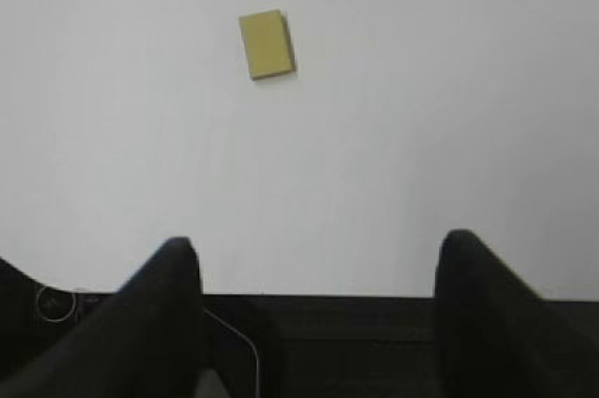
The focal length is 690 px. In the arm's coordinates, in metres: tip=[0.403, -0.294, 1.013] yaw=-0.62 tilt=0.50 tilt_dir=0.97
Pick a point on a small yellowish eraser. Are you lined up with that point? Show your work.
Small yellowish eraser: pixel (264, 31)
Going straight down, the gripper lands at: (318, 228)
Offset right in the image ≈ -0.026 m
Offset up in the image ≈ 0.096 m
Image right, in the arm's axes = (cos(yaw), sin(yaw)) = (cos(-0.62), sin(-0.62)) = (0.814, -0.581)
Image up, in the arm's axes = (-sin(yaw), cos(yaw)) = (0.581, 0.814)
Move = offset right * image right + offset up * image up = -0.026 * (0.814, -0.581) + 0.096 * (0.581, 0.814) = (0.035, 0.093) m
Goal = tip + move = (0.403, -0.294) + (0.035, 0.093) = (0.438, -0.201) m
Distance to move = sqrt(0.035^2 + 0.093^2) = 0.099 m
Lined up (within 0.02 m)? 0.099 >= 0.02, so no
